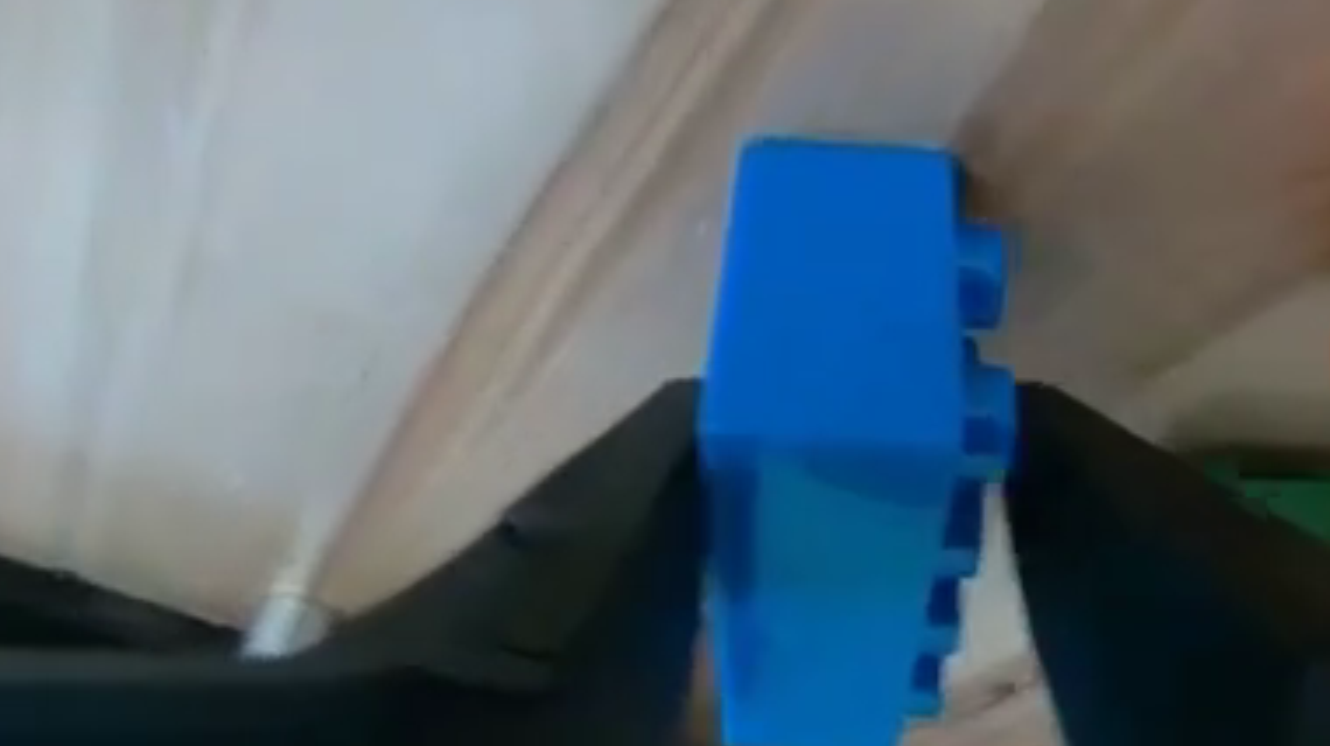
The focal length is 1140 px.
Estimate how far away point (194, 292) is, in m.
0.135
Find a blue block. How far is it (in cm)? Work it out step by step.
Position in the image: (852, 401)
Edges: (700, 443), (1004, 462)
Size in the image = sqrt((1004 - 700)**2 + (462 - 443)**2) = 305 px
Real size ~ 2.3 cm
Distance = focal length * real size / size in the image = 1140 * 2.3 / 305 = 8.6 cm
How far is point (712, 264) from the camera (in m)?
0.119
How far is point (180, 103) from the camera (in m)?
0.112
